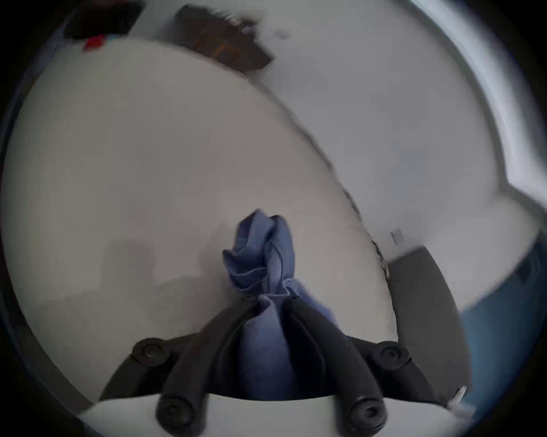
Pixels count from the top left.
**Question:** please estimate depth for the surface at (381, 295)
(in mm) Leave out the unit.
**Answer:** 722

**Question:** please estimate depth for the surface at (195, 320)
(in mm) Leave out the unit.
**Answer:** 121

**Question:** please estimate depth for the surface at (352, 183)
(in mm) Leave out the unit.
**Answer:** 1253

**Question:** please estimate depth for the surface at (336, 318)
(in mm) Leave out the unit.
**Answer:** 293

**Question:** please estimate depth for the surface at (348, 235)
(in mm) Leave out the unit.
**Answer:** 681

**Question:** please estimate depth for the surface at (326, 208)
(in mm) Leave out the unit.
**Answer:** 591

